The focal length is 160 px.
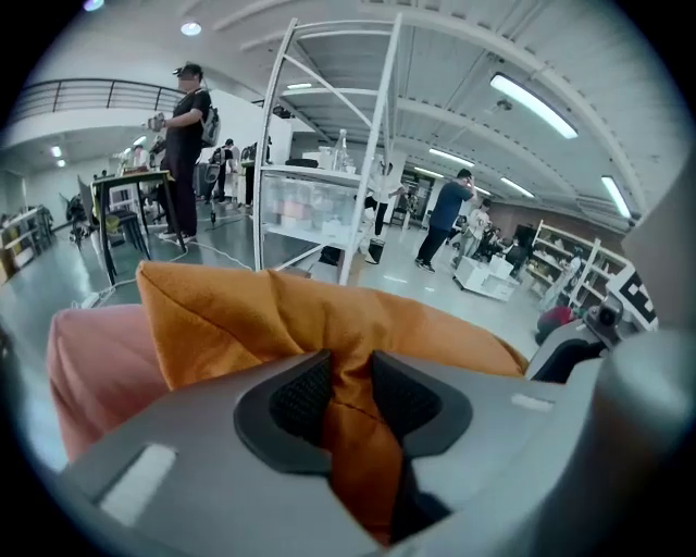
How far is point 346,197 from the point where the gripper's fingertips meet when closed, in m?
0.875

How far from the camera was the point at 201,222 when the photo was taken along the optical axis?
6.125ft

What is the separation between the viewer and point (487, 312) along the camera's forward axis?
188.6 cm

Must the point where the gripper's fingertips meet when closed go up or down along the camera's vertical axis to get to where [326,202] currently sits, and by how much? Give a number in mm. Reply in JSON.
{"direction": "up", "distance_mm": 456}

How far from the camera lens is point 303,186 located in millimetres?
833

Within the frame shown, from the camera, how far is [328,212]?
3.008ft

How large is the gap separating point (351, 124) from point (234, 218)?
2.332 m

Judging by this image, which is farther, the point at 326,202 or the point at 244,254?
the point at 244,254

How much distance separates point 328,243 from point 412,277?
1.802 meters

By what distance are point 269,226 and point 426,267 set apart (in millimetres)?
2627

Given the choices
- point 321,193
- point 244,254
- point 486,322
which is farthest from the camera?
point 486,322

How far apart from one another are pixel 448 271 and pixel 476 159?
11.802ft

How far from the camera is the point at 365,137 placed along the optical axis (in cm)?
116.2

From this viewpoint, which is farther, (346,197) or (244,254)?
(244,254)

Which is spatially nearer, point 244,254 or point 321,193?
point 321,193

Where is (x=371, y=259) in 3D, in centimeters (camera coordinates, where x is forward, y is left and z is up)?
(247.6, -32.0, 22.0)

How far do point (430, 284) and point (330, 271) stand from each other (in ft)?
5.043

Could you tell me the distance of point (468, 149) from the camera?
3063 millimetres

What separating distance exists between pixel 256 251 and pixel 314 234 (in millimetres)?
399

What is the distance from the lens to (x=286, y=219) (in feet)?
3.114

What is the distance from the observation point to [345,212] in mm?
907

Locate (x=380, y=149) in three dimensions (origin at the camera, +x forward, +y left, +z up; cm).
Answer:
(134.5, -28.5, 119.7)

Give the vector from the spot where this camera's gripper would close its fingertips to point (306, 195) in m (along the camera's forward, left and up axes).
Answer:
(0.754, 0.259, 0.501)

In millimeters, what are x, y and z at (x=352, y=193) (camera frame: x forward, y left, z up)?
(825, -13, 433)

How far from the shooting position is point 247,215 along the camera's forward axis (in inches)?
98.58

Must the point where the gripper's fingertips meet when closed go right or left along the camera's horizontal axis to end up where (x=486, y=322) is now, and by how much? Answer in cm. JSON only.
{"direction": "right", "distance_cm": 172.2}

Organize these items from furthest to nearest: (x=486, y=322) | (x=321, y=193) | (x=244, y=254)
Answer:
1. (x=486, y=322)
2. (x=244, y=254)
3. (x=321, y=193)
